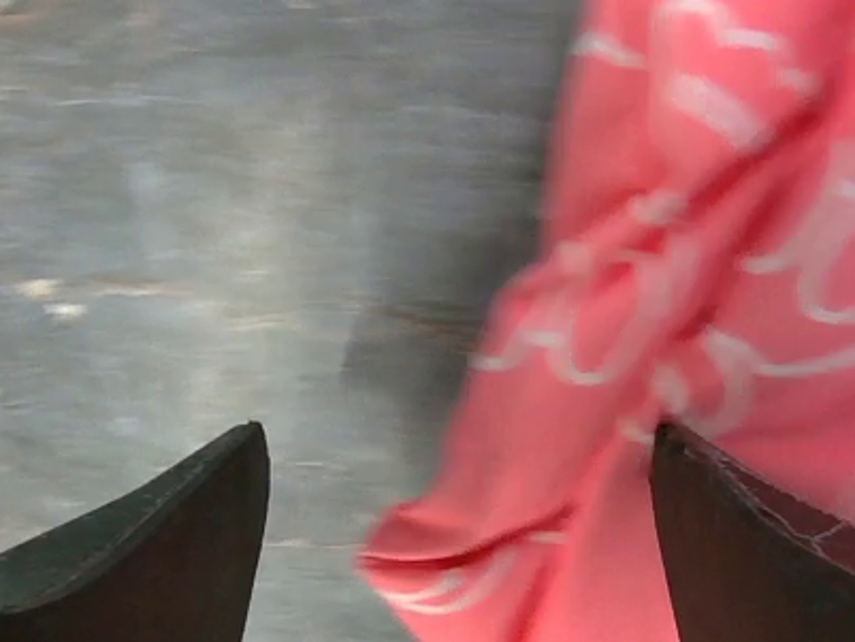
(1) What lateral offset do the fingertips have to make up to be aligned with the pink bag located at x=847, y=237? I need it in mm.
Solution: 58 millimeters right
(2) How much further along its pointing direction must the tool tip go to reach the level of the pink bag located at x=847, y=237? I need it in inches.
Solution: 0.3 inches
